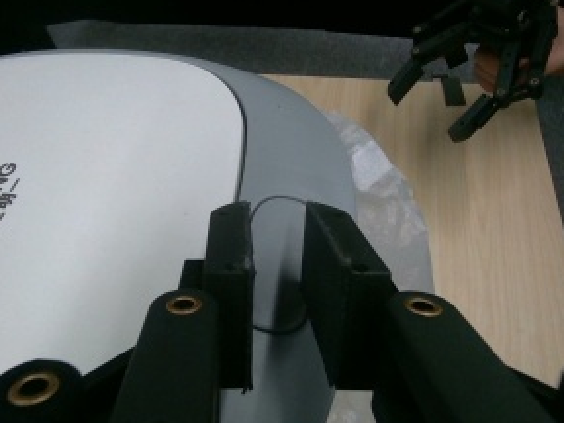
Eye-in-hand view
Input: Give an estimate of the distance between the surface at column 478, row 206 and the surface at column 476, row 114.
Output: Roughly 10 cm in a straight line.
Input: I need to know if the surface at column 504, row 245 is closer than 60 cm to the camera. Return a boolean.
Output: True
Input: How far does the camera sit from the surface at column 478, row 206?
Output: About 43 cm.
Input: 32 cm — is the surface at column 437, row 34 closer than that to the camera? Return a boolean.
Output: False
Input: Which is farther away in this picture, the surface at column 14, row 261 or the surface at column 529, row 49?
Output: The surface at column 529, row 49 is the farther one.
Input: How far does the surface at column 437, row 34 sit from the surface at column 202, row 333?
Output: 43 cm
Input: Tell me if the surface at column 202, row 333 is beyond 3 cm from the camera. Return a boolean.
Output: True
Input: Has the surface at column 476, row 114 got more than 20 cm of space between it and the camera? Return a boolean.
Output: True
